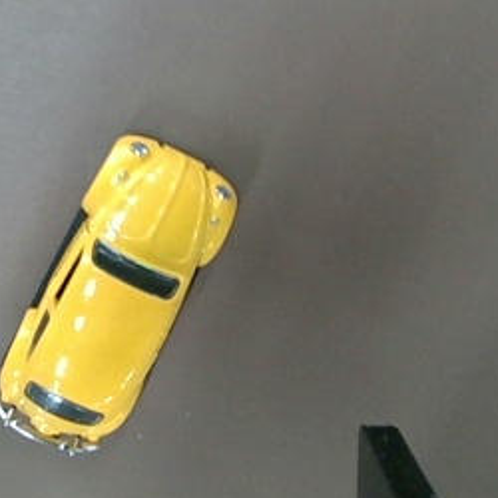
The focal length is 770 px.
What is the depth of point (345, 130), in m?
0.270
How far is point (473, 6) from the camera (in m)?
0.268
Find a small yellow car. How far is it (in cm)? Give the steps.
Pixel: (150, 226)
Edges: (35, 439), (188, 155)
Size in pixels = √((188 - 35)² + (439 - 155)²) = 323 px
Physical size ≈ 10.8 cm
Depth = focal length · physical size / size in pixels = 770 · 10.8 / 323 = 25.7 cm
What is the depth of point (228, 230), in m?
0.271
